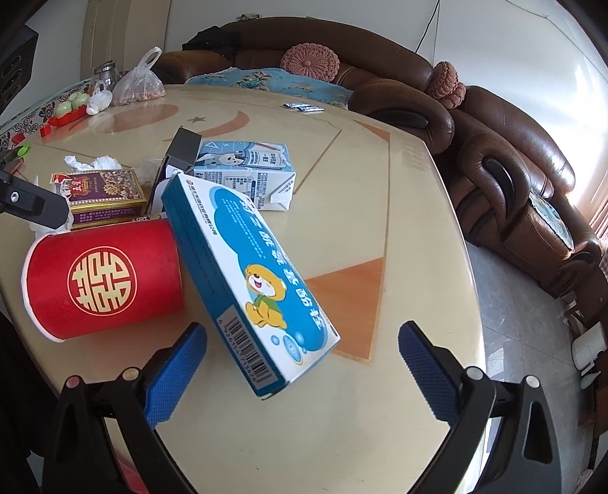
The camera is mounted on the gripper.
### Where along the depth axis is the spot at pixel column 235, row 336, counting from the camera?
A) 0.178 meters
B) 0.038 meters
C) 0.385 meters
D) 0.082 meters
D)

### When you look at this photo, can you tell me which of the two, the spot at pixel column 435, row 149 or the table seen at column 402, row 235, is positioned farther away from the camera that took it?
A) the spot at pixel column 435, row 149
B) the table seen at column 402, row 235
A)

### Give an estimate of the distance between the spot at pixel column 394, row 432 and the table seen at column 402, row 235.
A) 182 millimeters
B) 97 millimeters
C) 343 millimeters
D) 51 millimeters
A)

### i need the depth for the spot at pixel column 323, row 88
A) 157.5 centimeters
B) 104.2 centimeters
B)

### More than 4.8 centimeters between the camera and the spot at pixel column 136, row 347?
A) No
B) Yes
B)

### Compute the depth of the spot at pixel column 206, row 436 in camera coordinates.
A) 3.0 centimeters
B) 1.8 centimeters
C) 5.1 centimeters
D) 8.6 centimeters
D)

